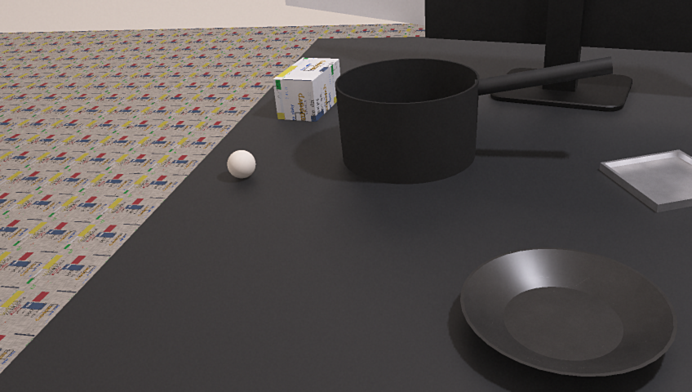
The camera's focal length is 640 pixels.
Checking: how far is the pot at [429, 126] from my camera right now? Around 817 mm.
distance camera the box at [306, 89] 1060 mm from the camera.
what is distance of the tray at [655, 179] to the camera The tray at [655, 179] sits about 812 mm away.
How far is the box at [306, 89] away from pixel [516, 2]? It comes to 394 mm.
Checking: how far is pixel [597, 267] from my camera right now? It's roughly 629 mm from the lens.
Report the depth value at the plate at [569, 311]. 595 mm.
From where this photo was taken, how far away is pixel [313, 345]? About 585 mm.
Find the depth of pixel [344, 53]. Looks like 1449 mm.
